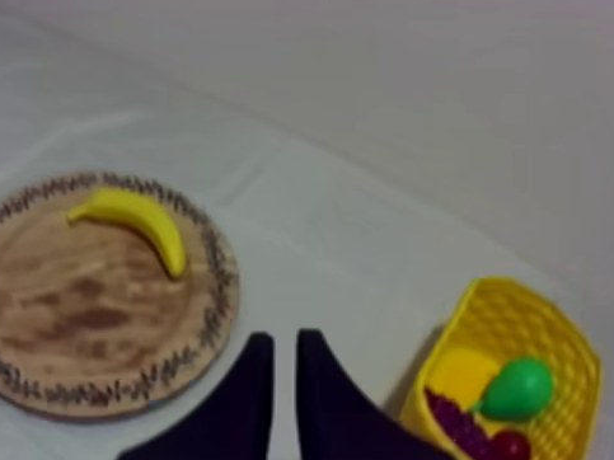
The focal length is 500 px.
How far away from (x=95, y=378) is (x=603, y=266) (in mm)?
662

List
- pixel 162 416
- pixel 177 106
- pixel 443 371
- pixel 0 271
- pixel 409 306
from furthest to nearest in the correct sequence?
pixel 177 106, pixel 409 306, pixel 443 371, pixel 0 271, pixel 162 416

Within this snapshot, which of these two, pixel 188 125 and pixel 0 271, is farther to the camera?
pixel 188 125

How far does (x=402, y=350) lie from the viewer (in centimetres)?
50.2

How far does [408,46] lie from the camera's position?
60.8cm

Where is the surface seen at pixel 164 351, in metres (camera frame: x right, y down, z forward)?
(-0.128, 0.109, 0.422)

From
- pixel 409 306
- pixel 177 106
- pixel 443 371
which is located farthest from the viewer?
pixel 177 106

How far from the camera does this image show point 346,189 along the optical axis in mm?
661

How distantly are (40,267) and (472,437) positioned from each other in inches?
17.37

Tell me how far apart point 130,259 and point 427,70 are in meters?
0.43

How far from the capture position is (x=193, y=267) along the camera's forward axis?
1.632ft

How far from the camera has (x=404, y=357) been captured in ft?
1.63

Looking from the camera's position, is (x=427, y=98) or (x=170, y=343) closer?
(x=170, y=343)

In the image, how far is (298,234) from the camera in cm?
58.0

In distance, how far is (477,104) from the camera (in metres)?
0.61

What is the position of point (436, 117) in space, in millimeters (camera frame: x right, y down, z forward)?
(173, -151, 635)

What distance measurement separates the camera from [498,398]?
45.4cm

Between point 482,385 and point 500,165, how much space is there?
29.8 centimetres

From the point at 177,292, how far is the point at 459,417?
290 millimetres

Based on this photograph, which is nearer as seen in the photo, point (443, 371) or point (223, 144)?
point (443, 371)

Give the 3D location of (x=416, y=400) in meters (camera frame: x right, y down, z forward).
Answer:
(0.082, 0.128, 0.348)

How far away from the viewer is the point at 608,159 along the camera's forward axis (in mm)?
563

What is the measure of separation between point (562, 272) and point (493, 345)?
23.2cm
